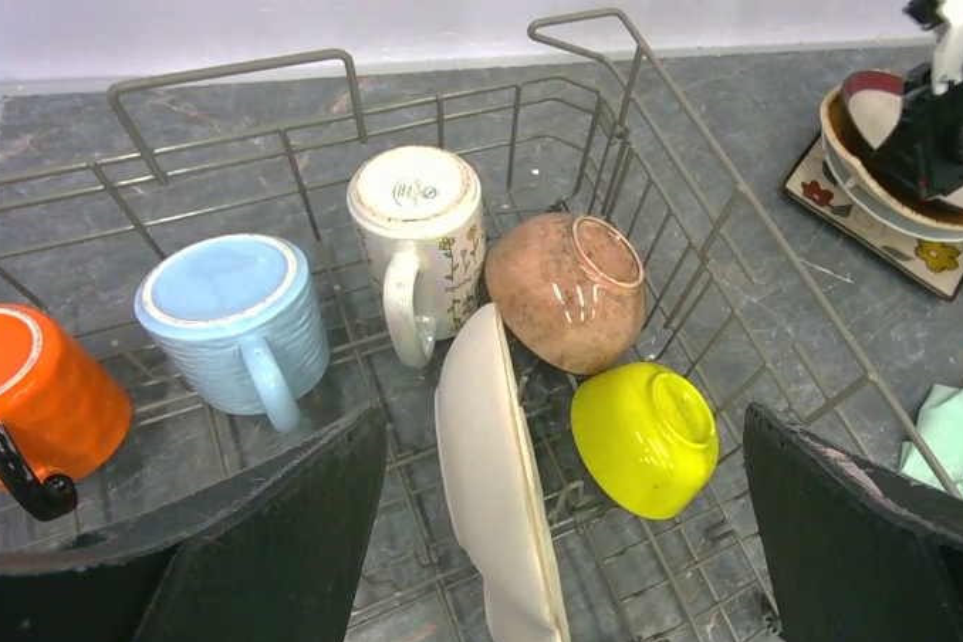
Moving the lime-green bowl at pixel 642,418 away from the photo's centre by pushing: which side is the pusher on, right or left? left
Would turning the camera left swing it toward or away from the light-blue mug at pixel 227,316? toward
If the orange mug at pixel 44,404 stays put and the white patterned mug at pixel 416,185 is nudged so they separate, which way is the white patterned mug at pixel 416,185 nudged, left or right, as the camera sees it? right
